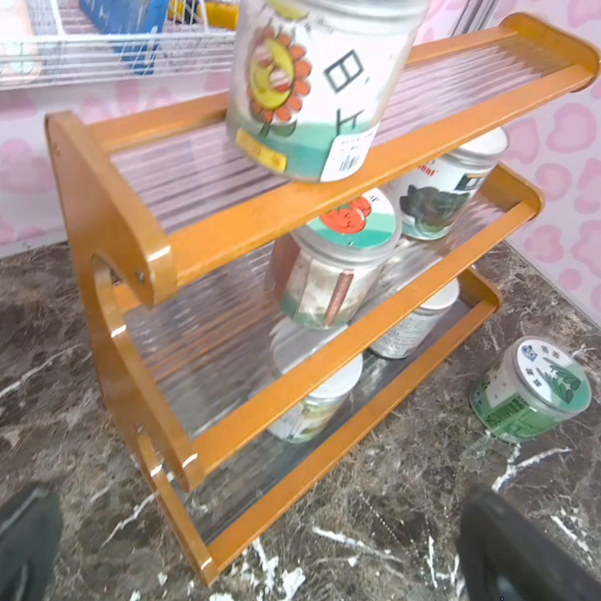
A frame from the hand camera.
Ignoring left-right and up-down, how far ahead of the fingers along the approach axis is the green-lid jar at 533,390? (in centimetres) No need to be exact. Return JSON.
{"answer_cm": 26}
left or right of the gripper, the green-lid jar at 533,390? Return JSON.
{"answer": "right"}
